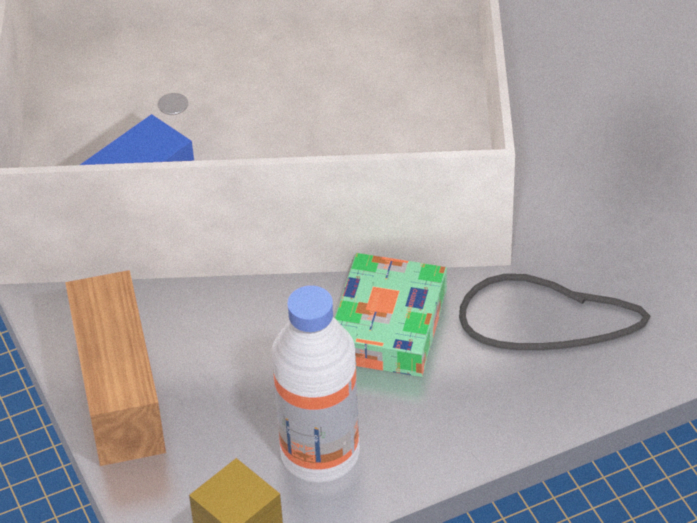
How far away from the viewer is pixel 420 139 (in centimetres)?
173.4

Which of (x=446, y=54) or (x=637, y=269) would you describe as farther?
(x=446, y=54)

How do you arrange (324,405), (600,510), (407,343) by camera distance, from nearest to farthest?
(324,405)
(407,343)
(600,510)

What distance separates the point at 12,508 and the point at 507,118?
127.5 cm

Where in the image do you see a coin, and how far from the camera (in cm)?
[173, 104], 176.9 cm

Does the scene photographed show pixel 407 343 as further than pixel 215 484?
Yes

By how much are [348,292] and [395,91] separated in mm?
253

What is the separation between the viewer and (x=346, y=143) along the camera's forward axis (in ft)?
5.687

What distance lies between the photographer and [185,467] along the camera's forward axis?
4.975 feet

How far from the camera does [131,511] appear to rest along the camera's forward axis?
58.72 inches

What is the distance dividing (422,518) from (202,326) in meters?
0.238

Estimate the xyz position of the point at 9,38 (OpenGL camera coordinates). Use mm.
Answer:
(-274, 179, -1698)

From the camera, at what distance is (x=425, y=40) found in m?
1.817

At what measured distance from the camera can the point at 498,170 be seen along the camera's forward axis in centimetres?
156.3

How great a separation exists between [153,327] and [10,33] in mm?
284

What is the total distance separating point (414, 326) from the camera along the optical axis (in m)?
1.563

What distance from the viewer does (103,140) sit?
1.745 meters

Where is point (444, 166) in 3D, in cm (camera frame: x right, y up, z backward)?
(7.1, 7.0, -155.9)
